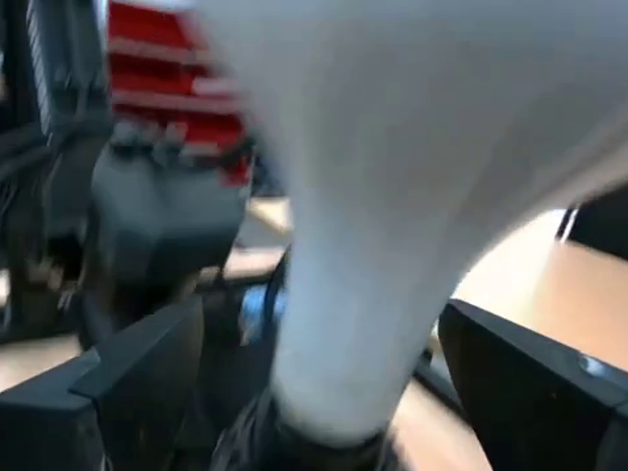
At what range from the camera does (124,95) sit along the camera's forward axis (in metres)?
2.676

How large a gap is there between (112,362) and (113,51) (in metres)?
3.083

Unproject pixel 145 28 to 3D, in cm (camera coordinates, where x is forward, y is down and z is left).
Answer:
(267.0, -134.5, 109.4)

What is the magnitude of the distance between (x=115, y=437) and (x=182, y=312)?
3.3 cm

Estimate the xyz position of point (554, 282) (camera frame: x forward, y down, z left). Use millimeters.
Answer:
(796, 85, -434)

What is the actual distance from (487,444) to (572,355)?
0.026 metres

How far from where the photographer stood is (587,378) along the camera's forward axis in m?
0.068

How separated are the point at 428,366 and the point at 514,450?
0.422 meters

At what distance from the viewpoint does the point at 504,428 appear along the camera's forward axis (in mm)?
83

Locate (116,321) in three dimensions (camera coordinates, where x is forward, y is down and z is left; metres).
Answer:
(0.201, 0.042, 0.097)

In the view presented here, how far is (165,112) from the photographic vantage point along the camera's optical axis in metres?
2.903

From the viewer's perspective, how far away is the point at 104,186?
179 mm

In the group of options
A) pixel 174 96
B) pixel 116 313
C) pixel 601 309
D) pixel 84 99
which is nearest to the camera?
pixel 116 313

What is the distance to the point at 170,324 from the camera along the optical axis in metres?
0.082

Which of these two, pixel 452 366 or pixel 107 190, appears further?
pixel 107 190

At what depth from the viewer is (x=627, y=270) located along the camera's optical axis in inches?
36.63

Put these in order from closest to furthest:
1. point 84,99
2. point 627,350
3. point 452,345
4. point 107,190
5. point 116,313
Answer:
point 452,345
point 107,190
point 116,313
point 84,99
point 627,350

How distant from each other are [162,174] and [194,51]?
9.991 feet

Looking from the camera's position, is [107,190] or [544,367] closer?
[544,367]

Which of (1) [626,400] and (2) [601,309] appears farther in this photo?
(2) [601,309]

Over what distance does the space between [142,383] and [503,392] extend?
0.216 feet

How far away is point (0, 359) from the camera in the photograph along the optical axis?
39.4 centimetres

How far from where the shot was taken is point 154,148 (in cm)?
20.9
